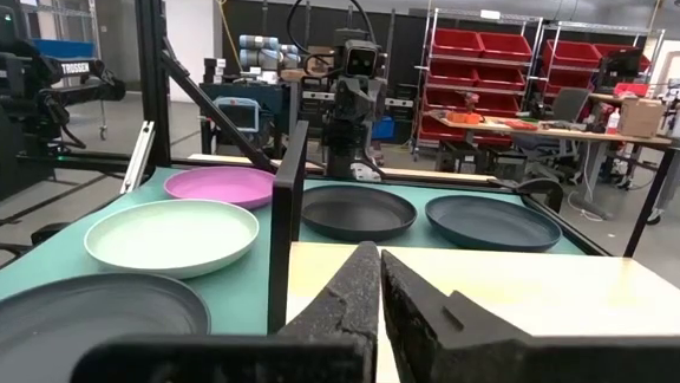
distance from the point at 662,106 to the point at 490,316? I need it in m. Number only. 3.63
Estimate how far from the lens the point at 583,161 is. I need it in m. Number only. 3.45
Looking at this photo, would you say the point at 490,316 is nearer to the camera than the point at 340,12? Yes.
